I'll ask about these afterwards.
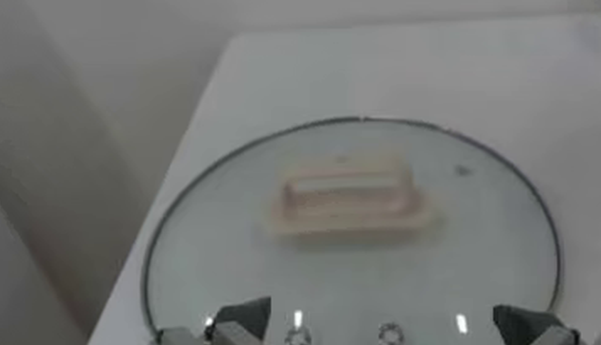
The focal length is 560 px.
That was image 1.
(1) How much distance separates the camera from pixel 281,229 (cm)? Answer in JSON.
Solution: {"result_cm": 35.0}
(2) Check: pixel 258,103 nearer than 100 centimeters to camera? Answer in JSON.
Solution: {"result": true}
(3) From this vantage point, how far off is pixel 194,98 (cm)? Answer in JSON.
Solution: {"result_cm": 70.9}
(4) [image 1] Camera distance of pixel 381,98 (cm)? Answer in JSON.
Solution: {"result_cm": 50.5}
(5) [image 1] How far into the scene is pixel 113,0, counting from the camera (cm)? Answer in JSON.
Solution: {"result_cm": 63.9}
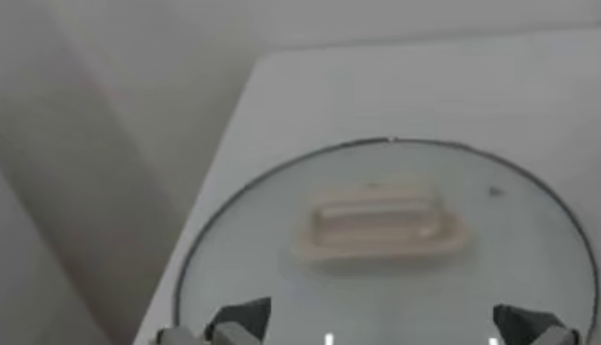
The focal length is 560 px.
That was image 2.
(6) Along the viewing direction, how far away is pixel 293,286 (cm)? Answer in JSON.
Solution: {"result_cm": 36.2}
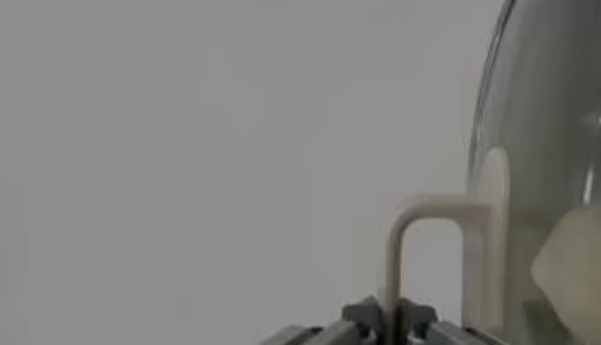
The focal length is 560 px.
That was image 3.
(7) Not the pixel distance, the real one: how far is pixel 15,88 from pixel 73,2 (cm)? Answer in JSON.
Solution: {"result_cm": 10.3}
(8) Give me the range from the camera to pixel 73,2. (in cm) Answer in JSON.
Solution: {"result_cm": 57.4}
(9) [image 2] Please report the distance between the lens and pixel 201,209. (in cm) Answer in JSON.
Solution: {"result_cm": 44.5}
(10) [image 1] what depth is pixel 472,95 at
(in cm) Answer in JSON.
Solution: {"result_cm": 49.1}
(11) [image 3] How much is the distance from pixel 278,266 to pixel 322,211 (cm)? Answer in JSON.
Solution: {"result_cm": 7.2}
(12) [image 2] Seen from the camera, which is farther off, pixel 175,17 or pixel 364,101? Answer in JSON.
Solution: {"result": "pixel 175,17"}
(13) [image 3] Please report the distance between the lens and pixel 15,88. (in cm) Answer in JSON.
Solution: {"result_cm": 58.0}
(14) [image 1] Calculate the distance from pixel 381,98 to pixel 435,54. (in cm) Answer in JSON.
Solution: {"result_cm": 9.4}
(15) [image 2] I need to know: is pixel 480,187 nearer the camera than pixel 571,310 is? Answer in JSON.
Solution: {"result": false}
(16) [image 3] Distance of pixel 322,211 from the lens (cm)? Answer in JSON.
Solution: {"result_cm": 57.1}
